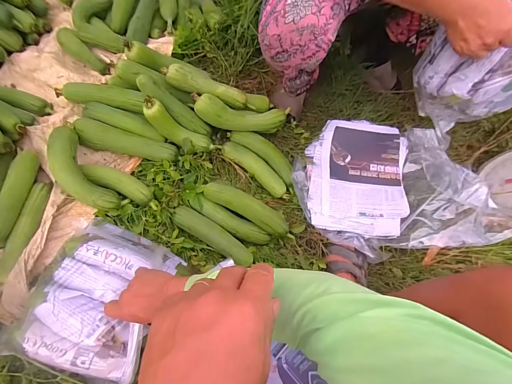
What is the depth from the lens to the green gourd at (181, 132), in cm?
75.7
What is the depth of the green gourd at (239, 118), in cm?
78.3
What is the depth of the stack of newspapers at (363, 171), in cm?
77.4
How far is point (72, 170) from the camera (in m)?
0.663
